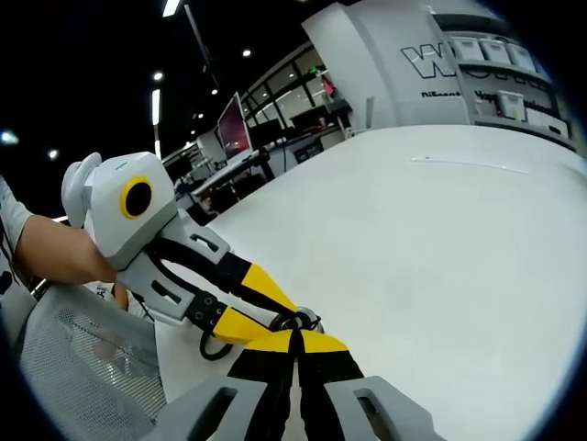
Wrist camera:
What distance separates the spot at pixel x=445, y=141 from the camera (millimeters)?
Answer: It's about 409 millimeters away.
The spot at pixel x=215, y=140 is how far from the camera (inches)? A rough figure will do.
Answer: Its depth is about 168 inches.
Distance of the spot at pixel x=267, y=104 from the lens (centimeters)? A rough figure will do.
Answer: 342 centimeters, roughly.
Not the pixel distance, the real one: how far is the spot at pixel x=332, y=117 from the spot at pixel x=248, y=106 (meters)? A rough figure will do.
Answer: I get 2.57 meters.
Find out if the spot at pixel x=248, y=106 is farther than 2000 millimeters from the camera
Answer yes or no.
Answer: yes
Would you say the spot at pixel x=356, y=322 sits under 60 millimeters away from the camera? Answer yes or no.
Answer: no
